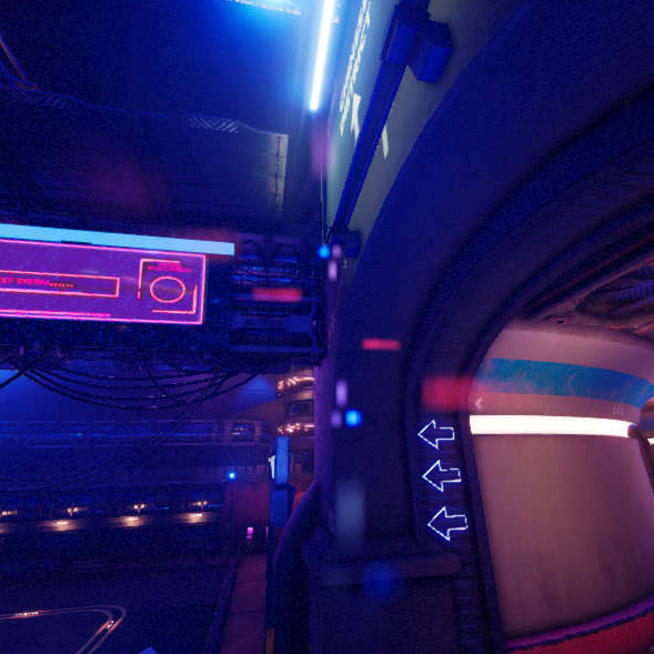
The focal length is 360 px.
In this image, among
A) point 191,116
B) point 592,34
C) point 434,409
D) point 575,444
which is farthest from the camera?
point 575,444

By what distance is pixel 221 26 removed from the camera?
59739 mm

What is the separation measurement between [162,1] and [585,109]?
264 feet

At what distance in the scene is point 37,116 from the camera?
31.9ft

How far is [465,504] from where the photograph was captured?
1213 centimetres

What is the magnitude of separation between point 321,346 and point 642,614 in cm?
1549

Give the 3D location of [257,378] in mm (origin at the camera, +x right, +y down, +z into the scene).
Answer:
(-8664, 6367, 44710)

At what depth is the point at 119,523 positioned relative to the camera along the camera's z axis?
97.5 ft

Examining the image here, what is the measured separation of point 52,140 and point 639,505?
2744 cm

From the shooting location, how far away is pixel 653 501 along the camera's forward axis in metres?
18.8

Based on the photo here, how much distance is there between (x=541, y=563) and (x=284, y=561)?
9.38 meters

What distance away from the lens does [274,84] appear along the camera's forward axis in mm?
64614

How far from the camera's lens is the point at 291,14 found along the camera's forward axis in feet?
210

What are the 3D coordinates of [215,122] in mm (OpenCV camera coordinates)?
(-3068, -5676, 9895)

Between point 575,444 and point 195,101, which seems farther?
point 195,101

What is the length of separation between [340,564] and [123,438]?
2686 cm

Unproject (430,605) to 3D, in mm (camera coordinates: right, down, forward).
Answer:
(3086, 8283, 10573)

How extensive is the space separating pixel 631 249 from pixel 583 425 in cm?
1218

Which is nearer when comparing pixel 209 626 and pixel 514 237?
pixel 514 237

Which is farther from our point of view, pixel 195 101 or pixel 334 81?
pixel 195 101

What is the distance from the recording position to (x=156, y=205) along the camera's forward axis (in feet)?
42.7

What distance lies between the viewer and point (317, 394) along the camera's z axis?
53.4 ft

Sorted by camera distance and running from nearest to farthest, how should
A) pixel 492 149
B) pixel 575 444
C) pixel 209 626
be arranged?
pixel 492 149
pixel 575 444
pixel 209 626
